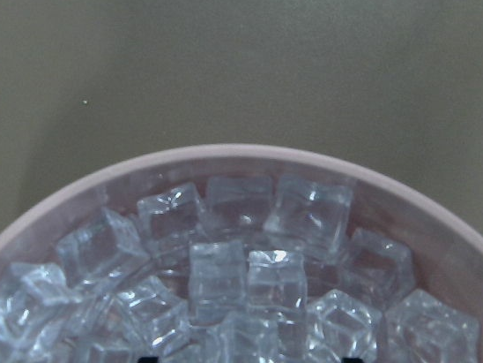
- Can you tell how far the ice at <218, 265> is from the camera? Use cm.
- 15.3 cm
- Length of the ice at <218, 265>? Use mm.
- 30 mm
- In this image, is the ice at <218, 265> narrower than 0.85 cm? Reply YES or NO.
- NO
